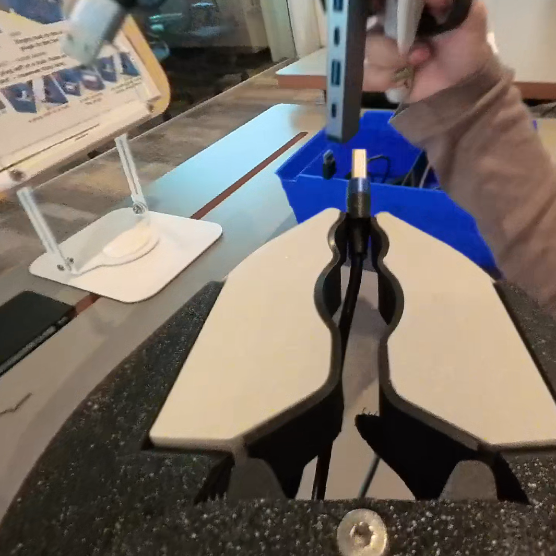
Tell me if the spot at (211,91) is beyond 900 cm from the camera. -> no
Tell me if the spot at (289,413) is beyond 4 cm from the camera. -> yes
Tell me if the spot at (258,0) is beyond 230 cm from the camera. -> yes
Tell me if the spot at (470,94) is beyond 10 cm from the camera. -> yes
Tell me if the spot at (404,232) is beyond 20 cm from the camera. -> no
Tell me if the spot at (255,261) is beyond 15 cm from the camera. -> no
